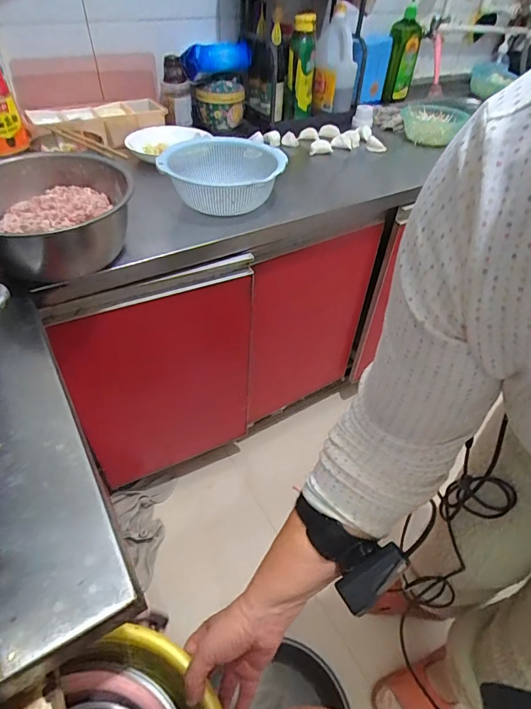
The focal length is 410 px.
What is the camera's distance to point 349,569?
389 millimetres

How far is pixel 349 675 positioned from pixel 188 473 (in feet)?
2.16

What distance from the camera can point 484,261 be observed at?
0.22 metres

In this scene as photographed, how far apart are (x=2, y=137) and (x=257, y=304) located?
630 millimetres

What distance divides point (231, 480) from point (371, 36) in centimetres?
134.0

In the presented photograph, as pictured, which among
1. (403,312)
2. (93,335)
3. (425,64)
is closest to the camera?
(403,312)

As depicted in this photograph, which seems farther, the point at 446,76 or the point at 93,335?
the point at 446,76

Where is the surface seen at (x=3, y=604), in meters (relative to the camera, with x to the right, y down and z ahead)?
(-0.202, 0.193, 0.317)

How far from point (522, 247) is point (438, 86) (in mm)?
1420

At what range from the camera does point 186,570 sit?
106.8cm

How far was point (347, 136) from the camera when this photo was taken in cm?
103.7

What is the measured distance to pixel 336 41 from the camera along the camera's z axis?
1.08m

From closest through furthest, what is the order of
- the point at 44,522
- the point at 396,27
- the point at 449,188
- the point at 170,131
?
the point at 449,188
the point at 44,522
the point at 170,131
the point at 396,27

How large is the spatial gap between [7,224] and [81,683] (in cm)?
59.5

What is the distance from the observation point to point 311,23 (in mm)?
1024

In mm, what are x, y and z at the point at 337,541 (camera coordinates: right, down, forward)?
(70, 181, 397)

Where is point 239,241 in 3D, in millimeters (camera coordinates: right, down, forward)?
(-47, -205, 746)

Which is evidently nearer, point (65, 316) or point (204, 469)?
point (65, 316)

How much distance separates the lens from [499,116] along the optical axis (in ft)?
0.67

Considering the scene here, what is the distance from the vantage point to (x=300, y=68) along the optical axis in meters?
1.02

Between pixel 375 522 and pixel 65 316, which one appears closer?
pixel 375 522

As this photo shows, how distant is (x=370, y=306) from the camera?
110.3 cm

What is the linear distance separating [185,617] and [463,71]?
78.39 inches
